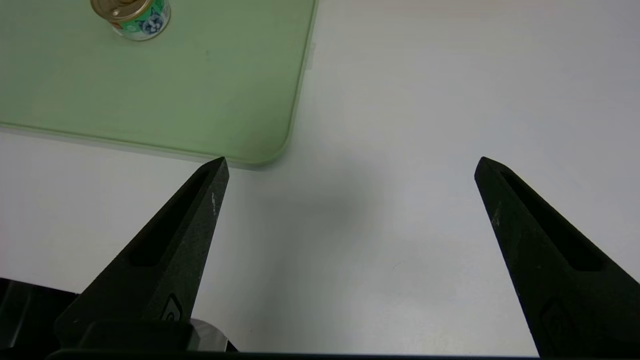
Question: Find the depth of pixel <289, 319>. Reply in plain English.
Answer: Measured from the camera, pixel <289, 319> is 27.9 cm away.

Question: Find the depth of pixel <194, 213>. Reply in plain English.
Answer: Measured from the camera, pixel <194, 213> is 8.9 cm away.

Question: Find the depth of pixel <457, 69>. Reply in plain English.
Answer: Measured from the camera, pixel <457, 69> is 31.5 cm away.

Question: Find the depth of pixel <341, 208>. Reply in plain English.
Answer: Measured from the camera, pixel <341, 208> is 29.5 cm away.

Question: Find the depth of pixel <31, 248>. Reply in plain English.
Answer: Measured from the camera, pixel <31, 248> is 30.8 cm away.

